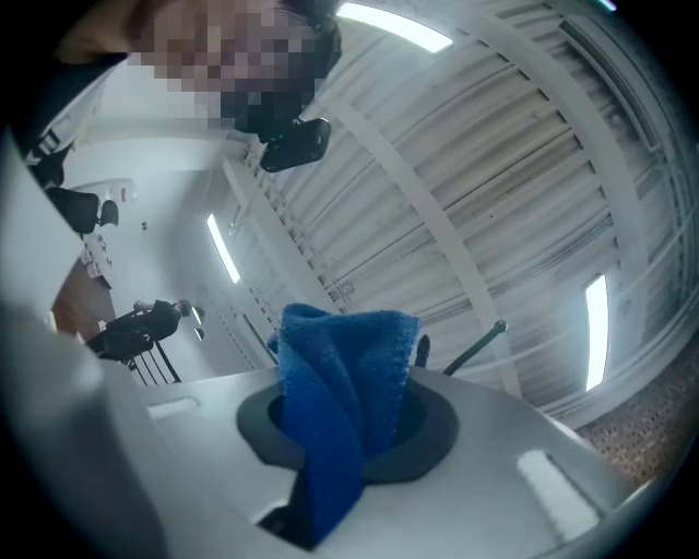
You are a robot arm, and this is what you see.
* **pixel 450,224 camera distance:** 1.04 m.
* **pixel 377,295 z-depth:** 1.84 m.
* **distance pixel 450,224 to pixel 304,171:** 1.77 m.
